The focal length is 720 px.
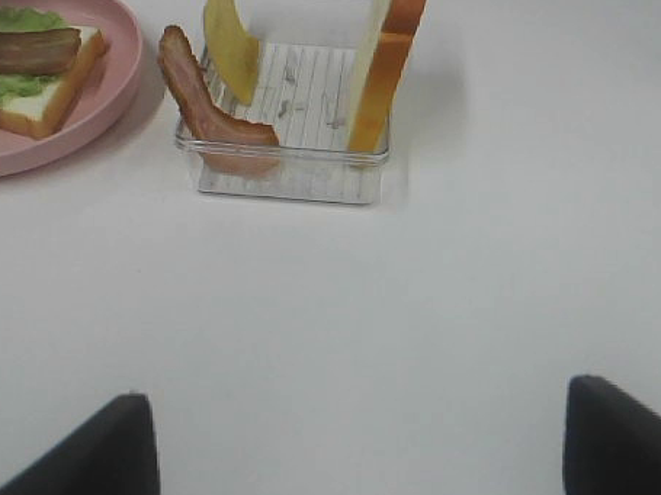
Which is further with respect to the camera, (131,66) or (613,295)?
(131,66)

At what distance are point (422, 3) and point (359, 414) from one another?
0.764ft

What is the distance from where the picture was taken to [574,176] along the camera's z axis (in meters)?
0.497

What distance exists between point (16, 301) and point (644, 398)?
35.5cm

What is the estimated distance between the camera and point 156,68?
0.563 meters

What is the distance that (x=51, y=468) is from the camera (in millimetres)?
93

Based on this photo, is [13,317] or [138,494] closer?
[138,494]

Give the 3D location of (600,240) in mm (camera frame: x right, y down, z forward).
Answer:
(173, -5, 461)

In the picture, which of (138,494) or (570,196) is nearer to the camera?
(138,494)

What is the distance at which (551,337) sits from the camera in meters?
0.414

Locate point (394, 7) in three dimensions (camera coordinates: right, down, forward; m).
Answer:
(0.037, -0.137, 0.416)

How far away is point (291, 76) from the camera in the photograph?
56.2 cm

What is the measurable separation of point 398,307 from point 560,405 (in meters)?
0.104

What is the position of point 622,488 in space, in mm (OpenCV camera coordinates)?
(40, 33, 98)

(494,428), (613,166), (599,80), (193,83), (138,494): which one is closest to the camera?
(138,494)

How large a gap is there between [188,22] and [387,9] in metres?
0.239

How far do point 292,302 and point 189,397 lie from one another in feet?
0.264

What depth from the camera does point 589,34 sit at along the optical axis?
603 mm

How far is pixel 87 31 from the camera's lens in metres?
0.552

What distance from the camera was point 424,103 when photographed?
0.544 metres

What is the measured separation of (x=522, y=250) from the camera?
0.455m

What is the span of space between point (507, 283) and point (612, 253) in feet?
0.242

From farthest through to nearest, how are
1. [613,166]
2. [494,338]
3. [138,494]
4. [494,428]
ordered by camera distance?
[613,166]
[494,338]
[494,428]
[138,494]
